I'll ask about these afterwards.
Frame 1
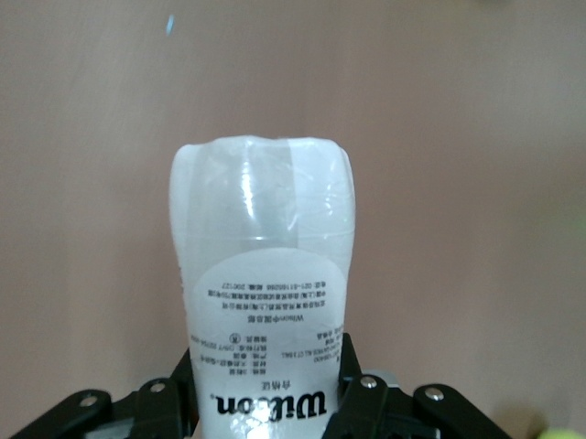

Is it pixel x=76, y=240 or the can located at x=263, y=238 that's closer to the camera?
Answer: can located at x=263, y=238
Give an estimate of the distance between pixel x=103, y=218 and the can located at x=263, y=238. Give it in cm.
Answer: 16.7
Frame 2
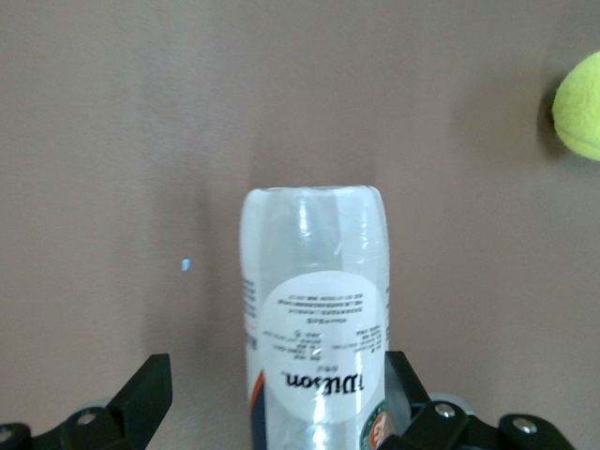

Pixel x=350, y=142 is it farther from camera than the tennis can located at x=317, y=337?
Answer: yes
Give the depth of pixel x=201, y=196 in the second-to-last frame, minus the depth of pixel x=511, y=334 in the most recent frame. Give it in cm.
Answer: -14.0
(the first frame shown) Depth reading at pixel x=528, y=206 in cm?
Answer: 35.4
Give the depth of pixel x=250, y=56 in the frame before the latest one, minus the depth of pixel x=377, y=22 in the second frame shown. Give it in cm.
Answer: 3.4
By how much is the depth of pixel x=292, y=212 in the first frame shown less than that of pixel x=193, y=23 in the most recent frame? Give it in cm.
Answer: 8.1
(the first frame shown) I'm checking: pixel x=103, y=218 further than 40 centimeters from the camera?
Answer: no
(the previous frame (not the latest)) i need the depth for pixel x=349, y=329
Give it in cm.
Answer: 30.5
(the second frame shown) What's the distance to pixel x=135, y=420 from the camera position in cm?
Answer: 11.7
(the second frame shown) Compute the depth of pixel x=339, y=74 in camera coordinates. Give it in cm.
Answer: 21.6
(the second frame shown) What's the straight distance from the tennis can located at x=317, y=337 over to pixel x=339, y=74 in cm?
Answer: 15.1
